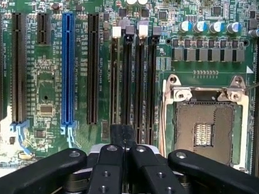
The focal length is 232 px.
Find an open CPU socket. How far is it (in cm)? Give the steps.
Pixel: (206, 122)
Edges: (166, 121), (245, 122)
Size in the image = √((245 - 166)² + (122 - 121)²) = 79 px
Physical size ≈ 6.9 cm
Distance = focal length × physical size / size in the image = 232 × 6.9 / 79 = 20.3 cm
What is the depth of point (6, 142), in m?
0.194
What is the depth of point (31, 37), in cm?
19.0
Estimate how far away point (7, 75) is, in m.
0.191
